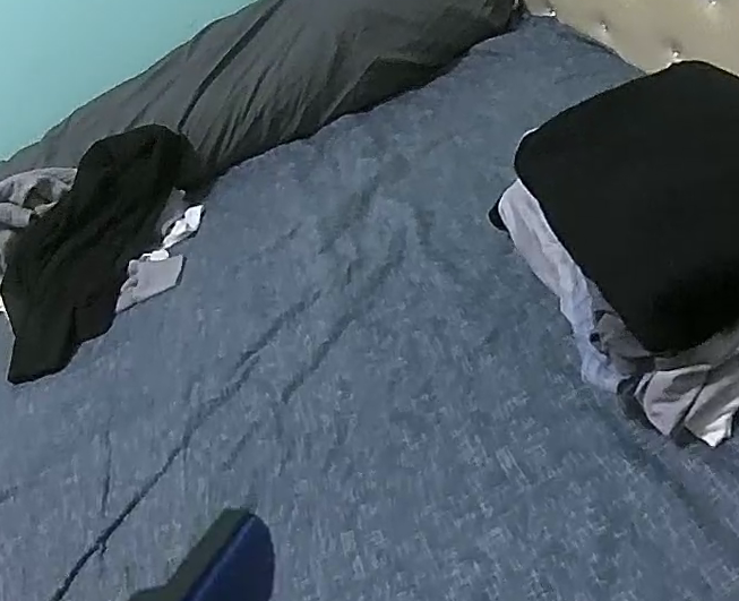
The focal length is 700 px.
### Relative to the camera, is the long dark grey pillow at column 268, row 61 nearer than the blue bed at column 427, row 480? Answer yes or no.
No.

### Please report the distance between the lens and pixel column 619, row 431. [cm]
48.6cm.

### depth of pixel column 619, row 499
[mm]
441mm.

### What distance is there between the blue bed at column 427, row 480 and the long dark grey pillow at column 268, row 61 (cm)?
88.9cm.

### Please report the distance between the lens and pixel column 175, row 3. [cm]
132.9cm.

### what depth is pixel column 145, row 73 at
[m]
1.345m.

